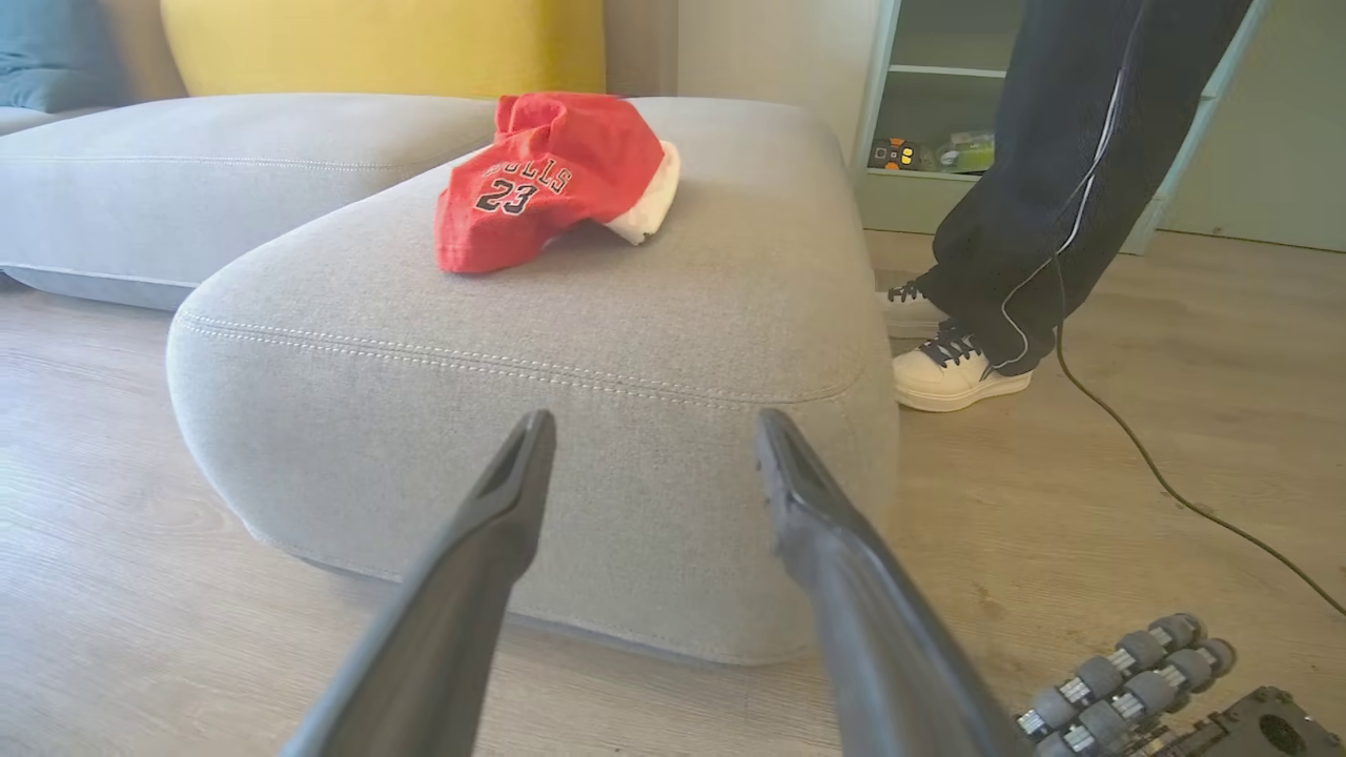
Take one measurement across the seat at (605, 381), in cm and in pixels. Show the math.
Physical size ≈ 53.0 cm
Edges: (167, 381), (891, 381)
Size in pixels = 891 - 167 = 724 px
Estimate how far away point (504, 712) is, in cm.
45.7
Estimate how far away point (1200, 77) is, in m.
0.52
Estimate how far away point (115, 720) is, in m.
0.43
